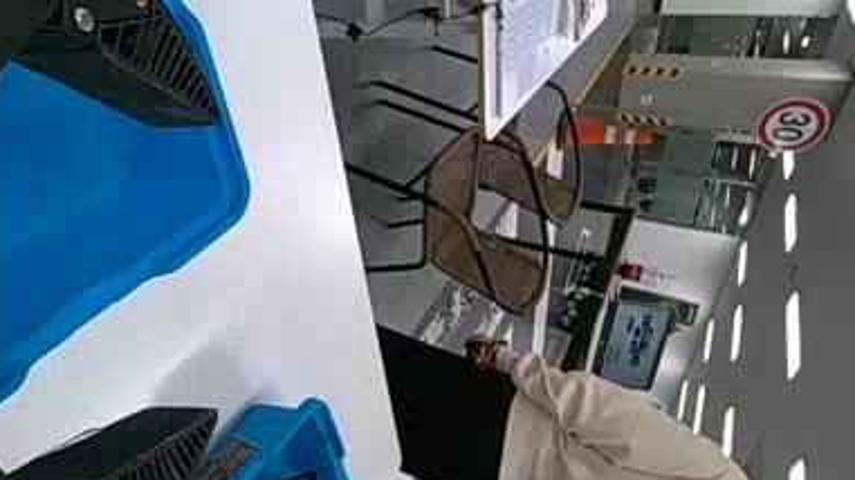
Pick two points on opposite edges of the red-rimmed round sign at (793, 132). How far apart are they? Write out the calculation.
Physical size ~ 43.1 cm
Edges: (793, 99), (793, 151)
Size in the image = 151 - 99 = 52 px
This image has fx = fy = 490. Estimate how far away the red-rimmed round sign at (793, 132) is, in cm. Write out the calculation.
Depth = focal length * physical size / size in the image = 490 * 43.1 / 52 = 406.1 cm
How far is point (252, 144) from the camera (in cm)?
41.1
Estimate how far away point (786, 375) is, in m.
5.370
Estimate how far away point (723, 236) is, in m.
8.534
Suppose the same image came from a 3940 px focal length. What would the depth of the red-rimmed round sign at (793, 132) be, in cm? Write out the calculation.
Depth = focal length * physical size / size in the image = 3940 * 43.1 / 52 = 3265.7 cm
